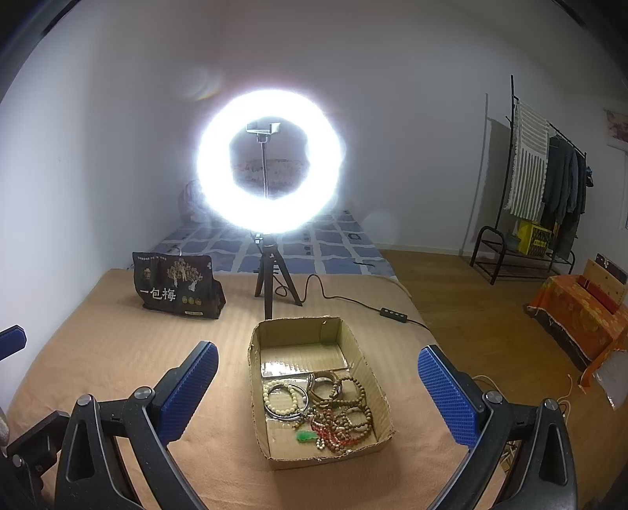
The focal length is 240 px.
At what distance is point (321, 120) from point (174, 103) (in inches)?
40.96

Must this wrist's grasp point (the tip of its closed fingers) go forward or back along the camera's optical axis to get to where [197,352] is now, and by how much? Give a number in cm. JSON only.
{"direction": "back", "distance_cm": 3.5}

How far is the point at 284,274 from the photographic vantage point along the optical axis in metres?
0.549

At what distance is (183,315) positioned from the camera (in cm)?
50.9

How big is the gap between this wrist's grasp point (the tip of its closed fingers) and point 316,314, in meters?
0.442

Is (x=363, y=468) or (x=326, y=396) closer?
(x=363, y=468)

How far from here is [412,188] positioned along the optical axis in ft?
5.556

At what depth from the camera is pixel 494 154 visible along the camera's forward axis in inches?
60.50

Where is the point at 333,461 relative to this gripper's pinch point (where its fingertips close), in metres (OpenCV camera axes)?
(0.021, 0.209, 0.114)

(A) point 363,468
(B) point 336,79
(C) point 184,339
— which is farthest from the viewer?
(B) point 336,79

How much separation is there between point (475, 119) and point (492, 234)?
3.405ft

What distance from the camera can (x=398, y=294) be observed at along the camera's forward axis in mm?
678

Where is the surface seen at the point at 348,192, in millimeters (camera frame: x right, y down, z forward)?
(235, -589, 1686)

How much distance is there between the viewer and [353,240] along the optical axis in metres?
1.107

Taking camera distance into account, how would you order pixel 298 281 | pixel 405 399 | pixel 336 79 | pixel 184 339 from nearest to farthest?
pixel 405 399, pixel 184 339, pixel 298 281, pixel 336 79

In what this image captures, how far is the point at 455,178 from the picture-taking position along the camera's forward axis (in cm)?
165.3

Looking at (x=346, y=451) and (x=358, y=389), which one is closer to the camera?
(x=346, y=451)

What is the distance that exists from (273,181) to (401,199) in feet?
3.473

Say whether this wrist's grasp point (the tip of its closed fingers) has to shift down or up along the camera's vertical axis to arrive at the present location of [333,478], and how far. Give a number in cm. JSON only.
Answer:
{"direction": "down", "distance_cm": 23.6}

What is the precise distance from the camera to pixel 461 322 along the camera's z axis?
1108 millimetres

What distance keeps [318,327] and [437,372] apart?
1.239ft

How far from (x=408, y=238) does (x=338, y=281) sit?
140.1 cm

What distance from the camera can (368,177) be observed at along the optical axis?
64.71 inches

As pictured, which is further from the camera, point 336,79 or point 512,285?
point 512,285

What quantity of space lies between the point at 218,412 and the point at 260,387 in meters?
0.083

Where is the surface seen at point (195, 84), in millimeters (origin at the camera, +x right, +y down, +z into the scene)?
(-705, -1100, 957)

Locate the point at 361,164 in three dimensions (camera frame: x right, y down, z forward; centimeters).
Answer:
(32.5, -77.9, 159.5)
